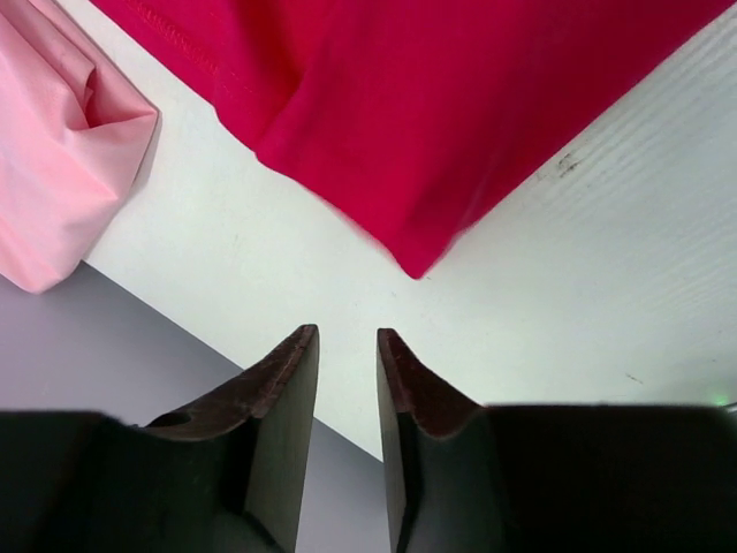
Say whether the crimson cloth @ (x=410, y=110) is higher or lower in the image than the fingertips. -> higher
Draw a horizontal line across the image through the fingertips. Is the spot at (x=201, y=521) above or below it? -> below
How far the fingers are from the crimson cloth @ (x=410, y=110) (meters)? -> 0.086
